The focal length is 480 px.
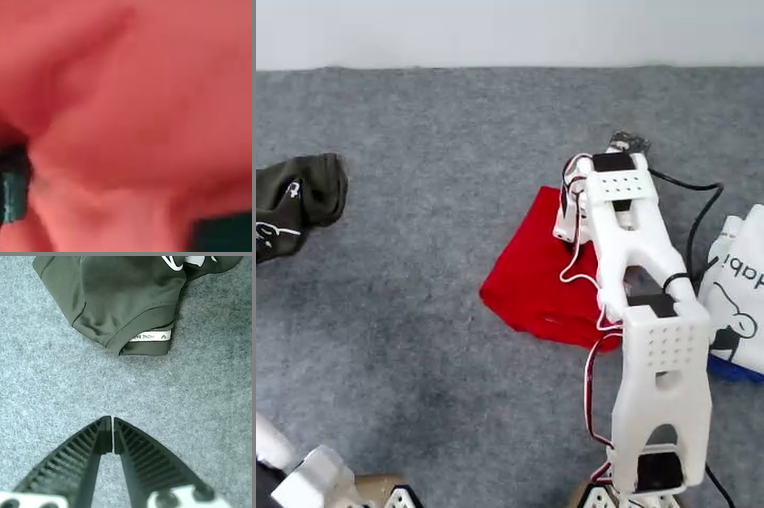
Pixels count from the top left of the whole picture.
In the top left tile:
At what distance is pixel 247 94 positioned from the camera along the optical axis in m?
0.11

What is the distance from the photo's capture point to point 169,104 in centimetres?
10.8

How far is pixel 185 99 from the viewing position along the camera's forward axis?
0.353 feet

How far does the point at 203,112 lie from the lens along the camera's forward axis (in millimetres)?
109
